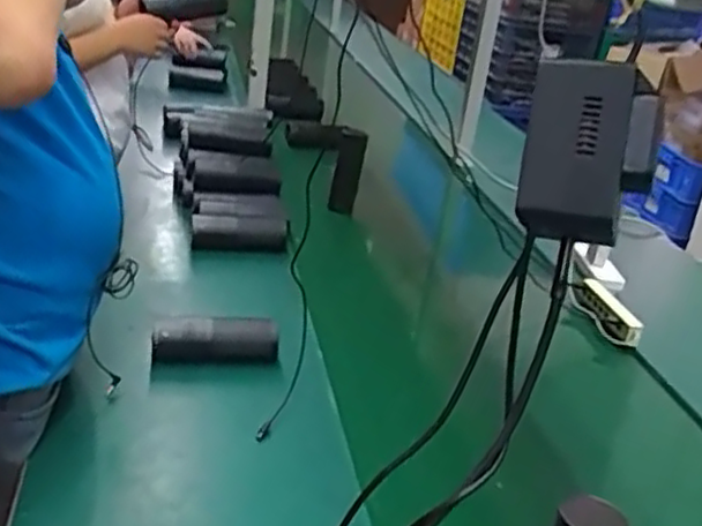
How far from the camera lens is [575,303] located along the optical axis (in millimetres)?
1344

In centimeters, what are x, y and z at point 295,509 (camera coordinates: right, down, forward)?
(-5.8, 25.6, 81.5)

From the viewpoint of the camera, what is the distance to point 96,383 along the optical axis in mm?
944

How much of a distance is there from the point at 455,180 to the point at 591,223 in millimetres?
1797

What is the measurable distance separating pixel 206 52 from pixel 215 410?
1920mm

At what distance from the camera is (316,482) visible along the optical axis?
0.846 metres

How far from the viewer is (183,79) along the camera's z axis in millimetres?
2708

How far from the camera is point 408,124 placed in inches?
105.46

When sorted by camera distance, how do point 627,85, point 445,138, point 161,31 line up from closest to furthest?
point 627,85
point 161,31
point 445,138

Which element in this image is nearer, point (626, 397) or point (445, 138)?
point (626, 397)

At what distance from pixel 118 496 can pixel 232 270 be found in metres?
0.498

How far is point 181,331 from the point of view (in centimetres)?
102.4

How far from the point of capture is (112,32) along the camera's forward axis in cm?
152.1

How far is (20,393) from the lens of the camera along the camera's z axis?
2.558 ft

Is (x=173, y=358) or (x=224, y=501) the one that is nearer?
(x=224, y=501)

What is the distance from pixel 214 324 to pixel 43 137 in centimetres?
36.1

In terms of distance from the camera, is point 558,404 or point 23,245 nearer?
point 23,245

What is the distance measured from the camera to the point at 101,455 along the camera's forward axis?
88.1 centimetres

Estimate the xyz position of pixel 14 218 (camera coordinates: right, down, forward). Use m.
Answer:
(-0.317, -0.042, 0.737)

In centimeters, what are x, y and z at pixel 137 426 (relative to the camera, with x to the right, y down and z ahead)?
(-25.3, 19.4, 93.3)

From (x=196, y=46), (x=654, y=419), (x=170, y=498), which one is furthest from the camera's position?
(x=196, y=46)

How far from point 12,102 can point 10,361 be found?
14.02 inches

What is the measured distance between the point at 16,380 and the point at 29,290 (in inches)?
3.57
